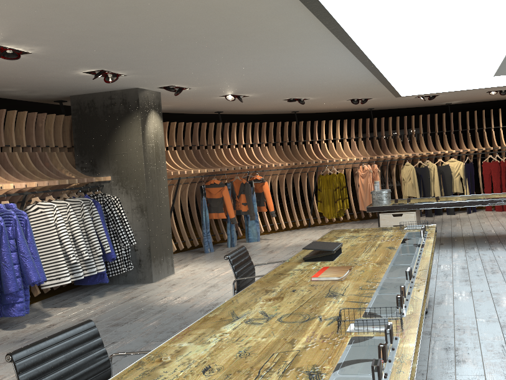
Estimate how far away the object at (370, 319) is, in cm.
256.0
